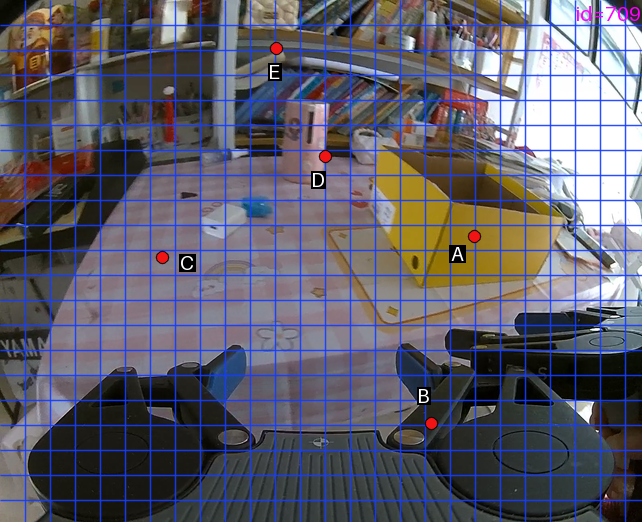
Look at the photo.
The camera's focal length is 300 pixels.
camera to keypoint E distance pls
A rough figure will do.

651mm

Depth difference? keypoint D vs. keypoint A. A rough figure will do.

416mm

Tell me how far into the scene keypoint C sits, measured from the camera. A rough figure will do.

350mm

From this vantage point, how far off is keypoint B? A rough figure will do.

64mm

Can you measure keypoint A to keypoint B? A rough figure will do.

301mm

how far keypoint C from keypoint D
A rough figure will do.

521mm

